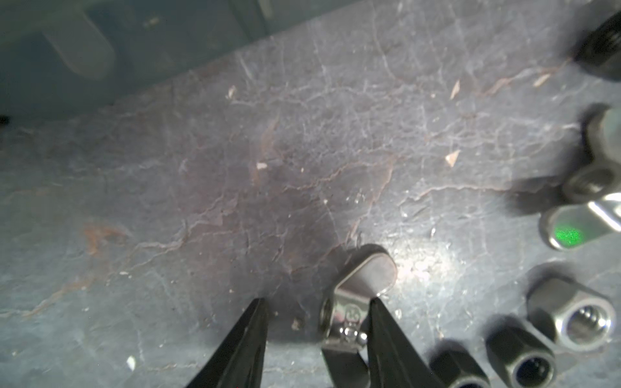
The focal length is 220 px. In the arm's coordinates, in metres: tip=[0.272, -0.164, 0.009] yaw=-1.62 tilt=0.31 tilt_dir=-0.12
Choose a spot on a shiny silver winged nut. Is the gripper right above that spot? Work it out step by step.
Shiny silver winged nut: pixel (366, 275)
Spot straight below the gripper: (312, 308)
Gap right in the picture ≈ 0.023 m
Gap up in the picture ≈ 0.016 m
Picture right, in the arm's axes = (cos(yaw), sin(yaw)) = (cos(-1.62), sin(-1.62)) = (-0.049, -0.999)
Picture up, in the arm's axes = (-sin(yaw), cos(yaw)) = (0.999, -0.049)
Move = gap right * picture right + gap up * picture up = 0.023 * (-0.049, -0.999) + 0.016 * (0.999, -0.049) = (0.015, -0.024) m
Goal = tip + move = (0.272, -0.164) + (0.015, -0.024) = (0.287, -0.188) m
Length of the move = sqrt(0.015^2 + (-0.024)^2) = 0.028 m
Lined up (within 0.02 m)? 0.028 >= 0.02, so no
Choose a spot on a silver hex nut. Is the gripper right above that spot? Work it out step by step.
Silver hex nut: pixel (571, 319)
Spot straight below the gripper: (312, 308)
Gap right in the picture ≈ 0.110 m
Gap up in the picture ≈ -0.001 m
Picture right, in the arm's axes = (cos(yaw), sin(yaw)) = (cos(-1.62), sin(-1.62)) = (-0.049, -0.999)
Picture up, in the arm's axes = (-sin(yaw), cos(yaw)) = (0.999, -0.049)
Move = gap right * picture right + gap up * picture up = 0.110 * (-0.049, -0.999) + (-0.001) * (0.999, -0.049) = (-0.006, -0.110) m
Goal = tip + move = (0.272, -0.164) + (-0.006, -0.110) = (0.266, -0.274) m
Length of the move = sqrt((-0.006)^2 + (-0.110)^2) = 0.110 m
Lined up (within 0.02 m)? 0.110 >= 0.02, so no
